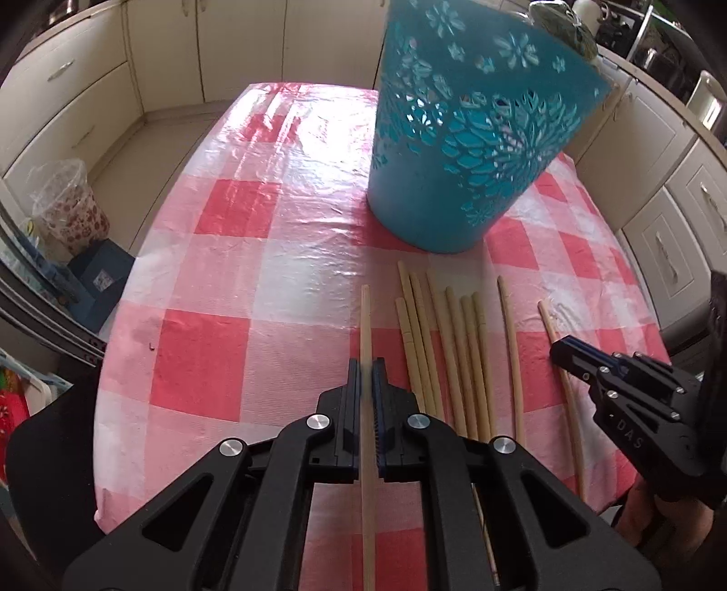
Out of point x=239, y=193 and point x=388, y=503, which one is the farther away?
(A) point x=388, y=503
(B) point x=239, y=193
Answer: B
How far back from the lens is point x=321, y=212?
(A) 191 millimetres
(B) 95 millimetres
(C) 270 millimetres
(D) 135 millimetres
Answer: A
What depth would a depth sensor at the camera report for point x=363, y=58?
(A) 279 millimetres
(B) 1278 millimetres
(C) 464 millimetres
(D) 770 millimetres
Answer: D
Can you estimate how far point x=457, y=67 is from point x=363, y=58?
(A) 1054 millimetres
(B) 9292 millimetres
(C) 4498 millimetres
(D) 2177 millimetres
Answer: A
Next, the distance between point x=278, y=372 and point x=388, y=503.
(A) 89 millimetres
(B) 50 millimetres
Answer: A
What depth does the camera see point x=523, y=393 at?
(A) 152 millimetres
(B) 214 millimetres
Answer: A
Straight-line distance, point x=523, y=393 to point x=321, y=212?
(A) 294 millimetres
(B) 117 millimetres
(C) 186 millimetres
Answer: C
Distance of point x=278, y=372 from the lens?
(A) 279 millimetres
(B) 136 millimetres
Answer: B
